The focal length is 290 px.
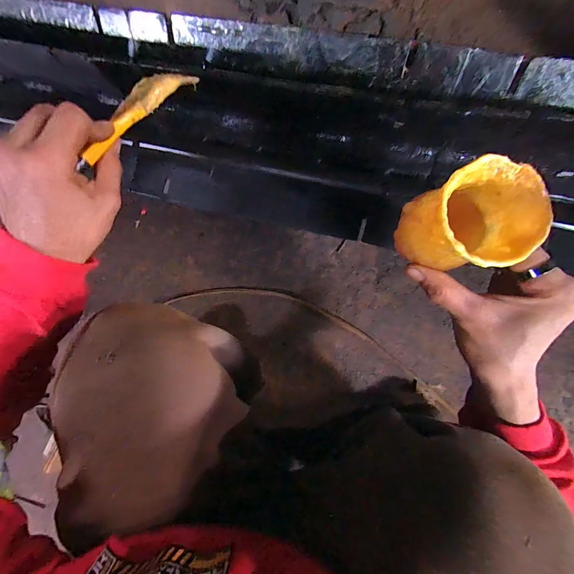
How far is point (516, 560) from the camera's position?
0.151 meters

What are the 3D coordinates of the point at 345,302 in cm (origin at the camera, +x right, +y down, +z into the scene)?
(11.8, 3.1, 58.5)

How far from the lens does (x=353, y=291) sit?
23.10 inches

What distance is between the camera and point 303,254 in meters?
0.599

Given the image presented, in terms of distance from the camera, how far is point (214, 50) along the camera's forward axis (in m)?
0.331

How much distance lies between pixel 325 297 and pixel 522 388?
1.284 feet

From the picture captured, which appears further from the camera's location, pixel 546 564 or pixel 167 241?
pixel 167 241

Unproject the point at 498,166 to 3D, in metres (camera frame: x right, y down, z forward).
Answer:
(0.118, -0.067, 0.163)

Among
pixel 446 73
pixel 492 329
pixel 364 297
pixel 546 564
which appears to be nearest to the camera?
pixel 546 564

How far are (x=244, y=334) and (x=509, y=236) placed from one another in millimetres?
495

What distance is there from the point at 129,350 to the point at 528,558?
25.7cm

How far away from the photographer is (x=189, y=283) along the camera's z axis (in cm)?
62.9

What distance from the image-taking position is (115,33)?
34.7 cm

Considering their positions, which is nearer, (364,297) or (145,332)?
(145,332)

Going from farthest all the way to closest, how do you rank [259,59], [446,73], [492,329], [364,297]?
[364,297] → [259,59] → [446,73] → [492,329]

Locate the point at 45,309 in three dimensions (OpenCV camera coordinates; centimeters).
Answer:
(-19.0, 1.8, 23.0)

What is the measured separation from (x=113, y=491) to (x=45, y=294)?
158mm

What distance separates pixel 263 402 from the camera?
0.597 metres

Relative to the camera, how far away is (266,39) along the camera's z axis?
315mm

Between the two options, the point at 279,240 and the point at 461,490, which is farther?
the point at 279,240

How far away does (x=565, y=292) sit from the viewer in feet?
0.605

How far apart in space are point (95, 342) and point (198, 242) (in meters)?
0.448

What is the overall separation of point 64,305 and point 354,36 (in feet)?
1.238
